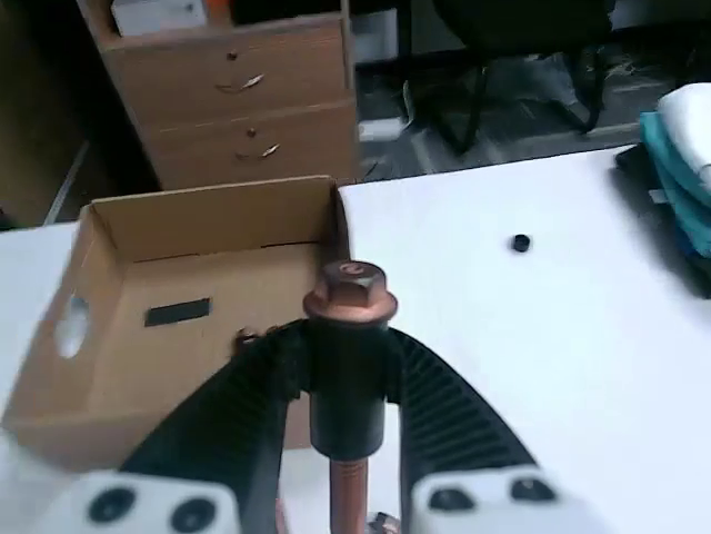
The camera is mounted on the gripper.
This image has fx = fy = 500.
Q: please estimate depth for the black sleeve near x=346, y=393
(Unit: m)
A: The depth is 0.126 metres.
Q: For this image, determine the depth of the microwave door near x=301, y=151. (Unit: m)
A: I don't see any microwave door in this image.
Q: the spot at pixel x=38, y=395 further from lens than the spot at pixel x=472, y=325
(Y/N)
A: N
